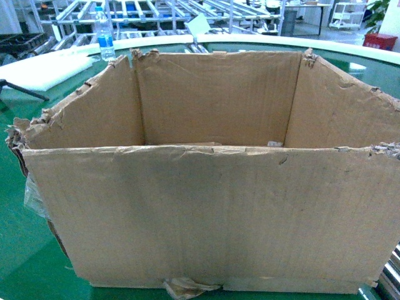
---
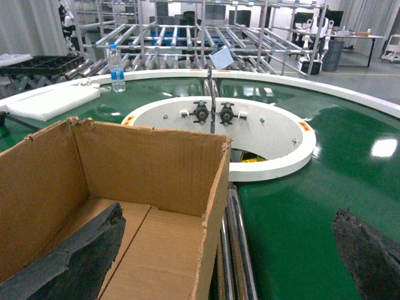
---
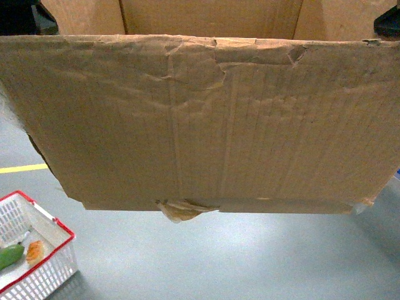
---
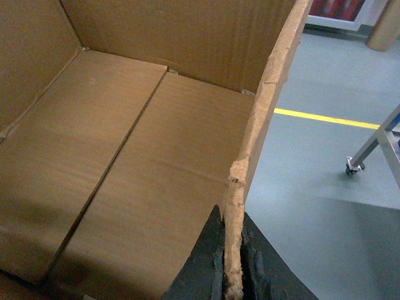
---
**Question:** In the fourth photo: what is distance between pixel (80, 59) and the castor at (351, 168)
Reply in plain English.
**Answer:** As the crow flies, pixel (80, 59) to the castor at (351, 168) is 1221 millimeters.

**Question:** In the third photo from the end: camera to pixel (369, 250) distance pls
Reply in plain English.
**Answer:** Relative to the camera, pixel (369, 250) sits at a depth of 79 millimeters.

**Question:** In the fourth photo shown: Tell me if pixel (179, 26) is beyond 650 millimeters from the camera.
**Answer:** No.

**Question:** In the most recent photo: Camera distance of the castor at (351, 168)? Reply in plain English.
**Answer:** The castor at (351, 168) lies at roughly 1186 millimeters from the camera.

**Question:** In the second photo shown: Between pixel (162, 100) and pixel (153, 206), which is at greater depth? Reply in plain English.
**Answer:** Checking pixel (162, 100) against pixel (153, 206), the farther from the camera turns out to be pixel (162, 100).

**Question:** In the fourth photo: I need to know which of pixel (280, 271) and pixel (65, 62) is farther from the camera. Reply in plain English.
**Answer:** Of the pair pixel (280, 271) and pixel (65, 62), the one farther out is pixel (65, 62).

